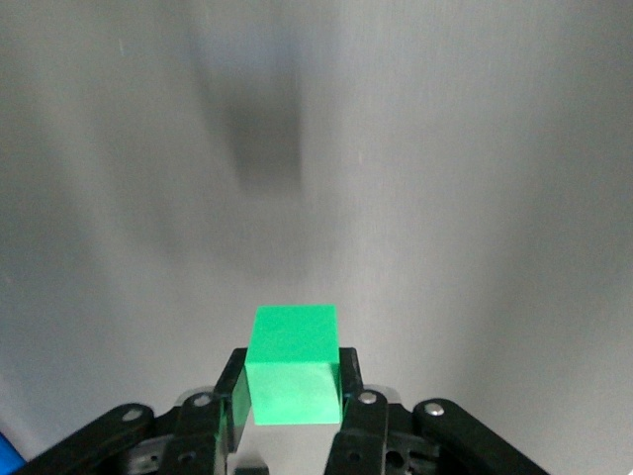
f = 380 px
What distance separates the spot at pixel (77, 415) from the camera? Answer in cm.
The spot at pixel (77, 415) sits about 34.0cm away.
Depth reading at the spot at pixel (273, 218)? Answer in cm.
Approximately 23.6cm.
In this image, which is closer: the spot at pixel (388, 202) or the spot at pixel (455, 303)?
Closer: the spot at pixel (388, 202)
